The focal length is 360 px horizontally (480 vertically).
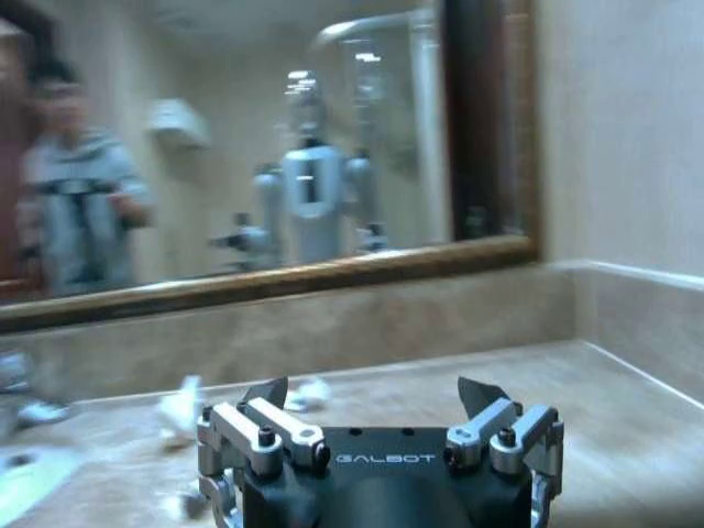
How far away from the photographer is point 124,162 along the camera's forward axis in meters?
1.63

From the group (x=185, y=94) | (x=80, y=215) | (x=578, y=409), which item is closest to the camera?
(x=578, y=409)

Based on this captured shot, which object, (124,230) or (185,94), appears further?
(185,94)

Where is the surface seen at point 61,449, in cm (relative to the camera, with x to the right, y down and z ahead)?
(-54.2, 24.9, 66.7)

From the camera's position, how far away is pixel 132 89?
2.21m

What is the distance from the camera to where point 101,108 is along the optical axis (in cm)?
207.6

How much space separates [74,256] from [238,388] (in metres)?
1.33

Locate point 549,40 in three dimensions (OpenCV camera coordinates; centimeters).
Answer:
(39.4, -34.7, 71.4)

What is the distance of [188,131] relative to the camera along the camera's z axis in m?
2.48

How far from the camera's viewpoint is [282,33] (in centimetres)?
280.3

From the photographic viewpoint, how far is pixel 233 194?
2874 millimetres

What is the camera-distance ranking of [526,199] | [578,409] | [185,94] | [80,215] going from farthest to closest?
[185,94]
[80,215]
[526,199]
[578,409]

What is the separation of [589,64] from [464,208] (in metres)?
1.10

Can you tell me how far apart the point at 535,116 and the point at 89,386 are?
1.03 m

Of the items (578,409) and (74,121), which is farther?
(74,121)

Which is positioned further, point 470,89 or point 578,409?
point 470,89

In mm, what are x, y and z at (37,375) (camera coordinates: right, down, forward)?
(-704, 176, 803)

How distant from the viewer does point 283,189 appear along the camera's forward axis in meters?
1.53

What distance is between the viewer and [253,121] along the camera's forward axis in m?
2.86

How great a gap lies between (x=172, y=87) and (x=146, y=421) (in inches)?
97.44

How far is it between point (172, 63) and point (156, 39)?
0.17m

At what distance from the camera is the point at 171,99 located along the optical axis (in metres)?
2.46

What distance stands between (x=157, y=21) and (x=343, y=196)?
1953 mm
